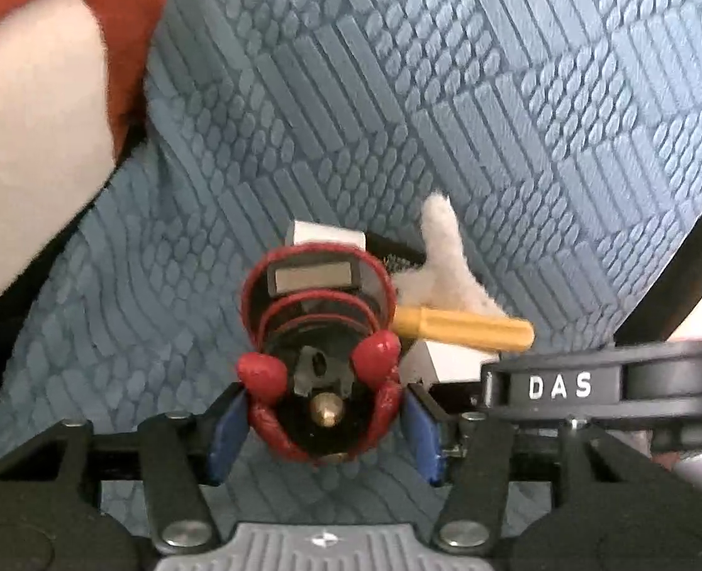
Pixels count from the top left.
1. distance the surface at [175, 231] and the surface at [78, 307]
72 millimetres
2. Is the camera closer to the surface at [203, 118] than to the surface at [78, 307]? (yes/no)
no
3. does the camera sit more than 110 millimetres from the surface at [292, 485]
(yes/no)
yes
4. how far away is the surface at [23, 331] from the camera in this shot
182 millimetres
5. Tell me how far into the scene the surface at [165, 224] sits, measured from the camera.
245 millimetres
